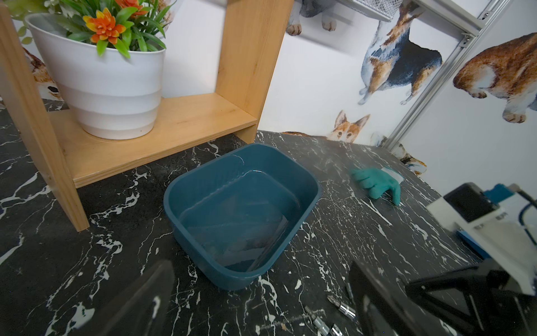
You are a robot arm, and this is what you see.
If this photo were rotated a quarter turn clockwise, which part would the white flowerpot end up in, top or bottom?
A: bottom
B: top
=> B
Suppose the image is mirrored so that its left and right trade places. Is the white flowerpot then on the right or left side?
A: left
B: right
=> B
